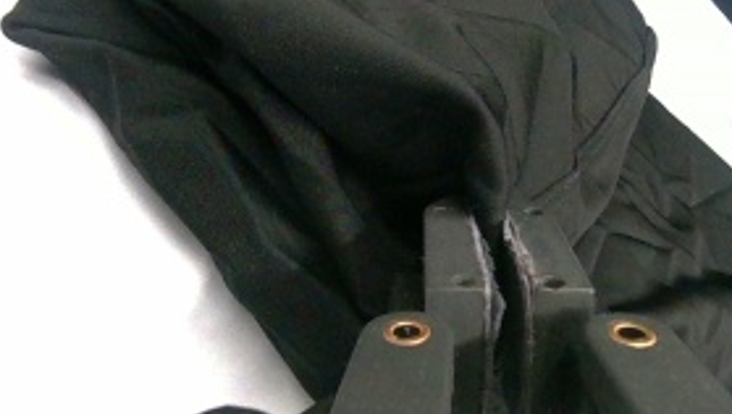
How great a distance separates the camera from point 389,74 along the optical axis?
0.329 feet

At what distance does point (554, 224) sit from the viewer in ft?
0.321

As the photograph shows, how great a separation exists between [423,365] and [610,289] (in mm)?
122

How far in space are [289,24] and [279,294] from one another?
0.155 feet

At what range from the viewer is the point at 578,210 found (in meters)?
0.162

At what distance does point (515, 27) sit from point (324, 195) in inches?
4.47

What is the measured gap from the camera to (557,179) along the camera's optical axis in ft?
0.526

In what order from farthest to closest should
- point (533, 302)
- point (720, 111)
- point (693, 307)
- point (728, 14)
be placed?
point (728, 14)
point (720, 111)
point (693, 307)
point (533, 302)

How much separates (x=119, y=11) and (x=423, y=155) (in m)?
0.062

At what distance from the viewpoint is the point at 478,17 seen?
0.605 ft

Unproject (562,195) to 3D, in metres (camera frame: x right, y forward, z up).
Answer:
(0.057, 0.159, 0.003)

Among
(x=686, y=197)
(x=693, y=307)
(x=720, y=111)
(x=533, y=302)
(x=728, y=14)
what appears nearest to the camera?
(x=533, y=302)

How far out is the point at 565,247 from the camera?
87 millimetres

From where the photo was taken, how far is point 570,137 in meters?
0.171

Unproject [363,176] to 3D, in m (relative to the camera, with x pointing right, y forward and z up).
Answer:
(0.000, 0.119, 0.006)

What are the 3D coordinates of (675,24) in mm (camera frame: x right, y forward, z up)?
(183, 317, 108)

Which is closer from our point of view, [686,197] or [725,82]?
[686,197]

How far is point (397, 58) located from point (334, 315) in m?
0.047

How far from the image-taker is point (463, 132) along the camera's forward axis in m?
0.107

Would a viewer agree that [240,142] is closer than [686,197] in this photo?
Yes

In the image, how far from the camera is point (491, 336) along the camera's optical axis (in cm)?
8.0

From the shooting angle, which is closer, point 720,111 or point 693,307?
point 693,307

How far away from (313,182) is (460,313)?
0.041m
